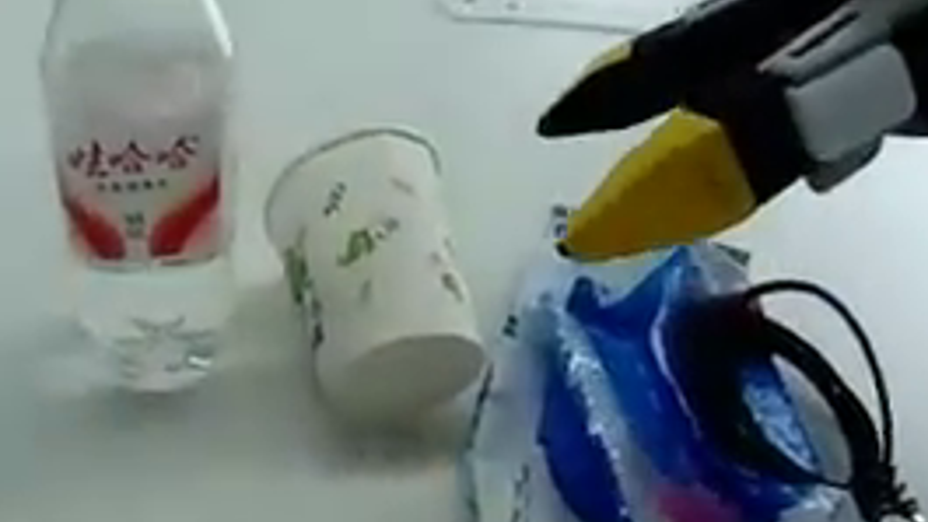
<question>Should a rope on the bottle at column 134, row 43 be pulled leftwards to centre it in the frame?</question>
<answer>no</answer>
<question>Reading the picture as a north-up map, is the bottle at column 134, row 43 further north than the paper cup?</question>
<answer>yes</answer>
<question>Swinging the camera right or left would put the bottle at column 134, row 43 closer to the centre of view. Which is it?</question>
<answer>left</answer>
<question>If the two objects were slid sideways until they lined up along the camera's line of sight, which would block the other from view, the paper cup or the bottle at column 134, row 43?</question>
<answer>the bottle</answer>
<question>If they were matching objects, which would take up more pixels in this wrist-camera shot, the bottle at column 134, row 43 or the paper cup?</question>
<answer>the bottle</answer>
